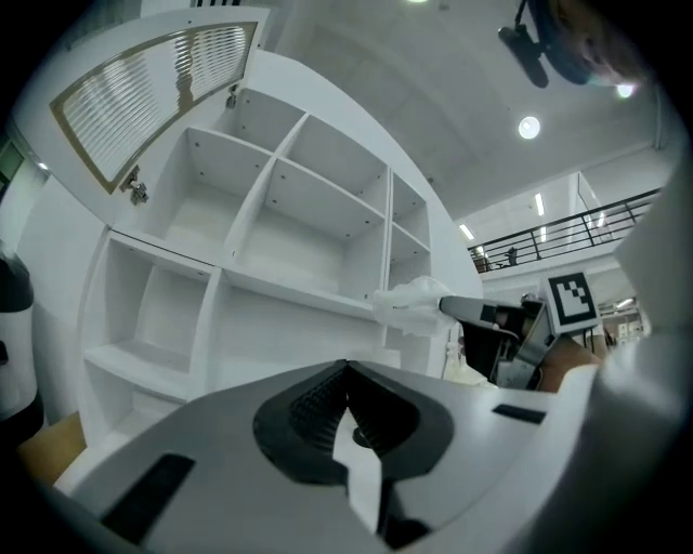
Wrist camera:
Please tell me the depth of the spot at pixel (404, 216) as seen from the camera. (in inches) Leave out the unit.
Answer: 35.0
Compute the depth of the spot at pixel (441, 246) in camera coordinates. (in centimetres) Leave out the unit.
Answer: 135.7
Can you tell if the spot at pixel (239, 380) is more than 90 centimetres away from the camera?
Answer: No.
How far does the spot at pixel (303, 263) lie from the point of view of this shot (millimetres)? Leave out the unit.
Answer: 618
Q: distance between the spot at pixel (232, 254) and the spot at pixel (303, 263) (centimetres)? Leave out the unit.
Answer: 31.3
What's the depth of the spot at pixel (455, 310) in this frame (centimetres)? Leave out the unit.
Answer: 18.9
